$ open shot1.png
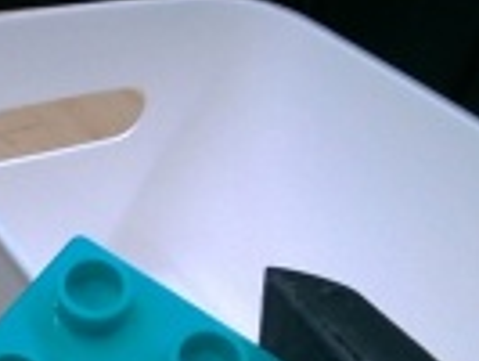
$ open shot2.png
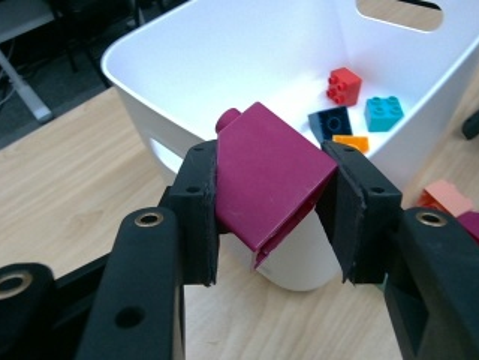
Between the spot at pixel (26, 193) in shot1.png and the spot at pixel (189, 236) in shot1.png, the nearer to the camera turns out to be the spot at pixel (26, 193) in shot1.png.
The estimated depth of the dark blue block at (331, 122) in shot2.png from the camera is 33 cm.
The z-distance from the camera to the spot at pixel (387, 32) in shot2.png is 31 cm.
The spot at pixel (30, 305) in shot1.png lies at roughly 9 cm from the camera.
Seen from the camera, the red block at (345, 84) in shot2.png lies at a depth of 34 cm.
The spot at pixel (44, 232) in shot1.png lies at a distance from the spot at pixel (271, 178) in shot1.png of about 10 cm.
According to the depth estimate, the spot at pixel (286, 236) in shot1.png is 36 cm from the camera.
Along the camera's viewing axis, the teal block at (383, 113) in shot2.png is 32 cm out.
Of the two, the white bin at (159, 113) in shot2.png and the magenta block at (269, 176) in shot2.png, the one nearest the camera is the magenta block.
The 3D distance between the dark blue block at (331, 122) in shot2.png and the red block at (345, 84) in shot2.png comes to 5 cm.
